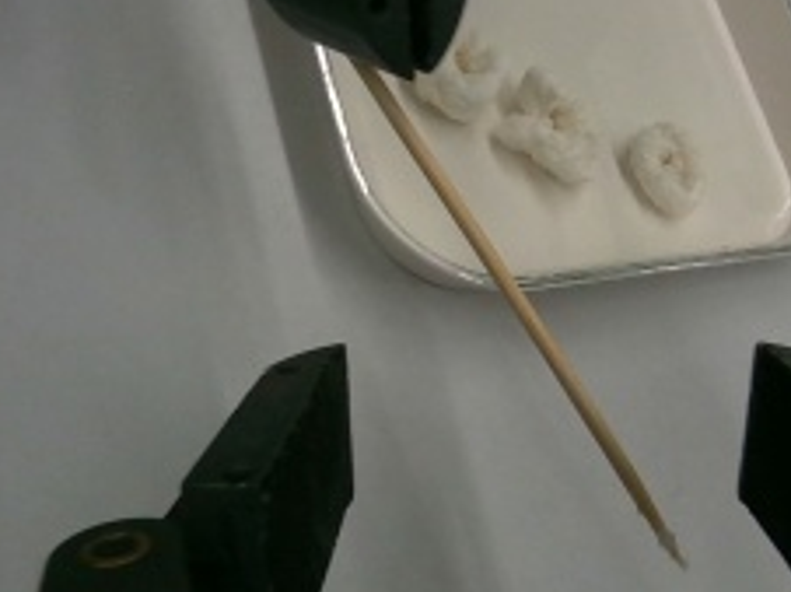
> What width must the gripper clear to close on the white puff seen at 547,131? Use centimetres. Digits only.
2.4
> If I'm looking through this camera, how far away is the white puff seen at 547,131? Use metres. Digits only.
0.172
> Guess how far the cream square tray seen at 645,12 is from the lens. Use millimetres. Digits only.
220
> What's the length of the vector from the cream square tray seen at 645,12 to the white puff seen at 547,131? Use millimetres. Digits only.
75
